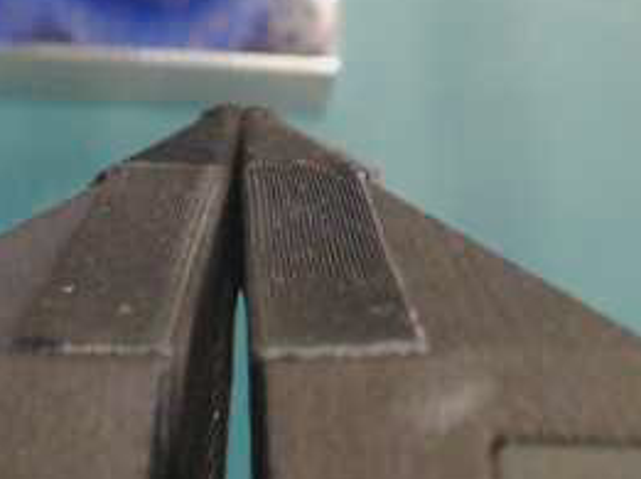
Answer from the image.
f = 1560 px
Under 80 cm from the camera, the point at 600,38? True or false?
true
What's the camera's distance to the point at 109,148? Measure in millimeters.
around 383 mm
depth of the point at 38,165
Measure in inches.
around 14.9 in
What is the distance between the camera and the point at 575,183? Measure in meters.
around 0.393 m
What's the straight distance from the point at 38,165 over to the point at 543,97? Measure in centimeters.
around 13.0 cm
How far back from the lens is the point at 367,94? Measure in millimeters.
around 397 mm
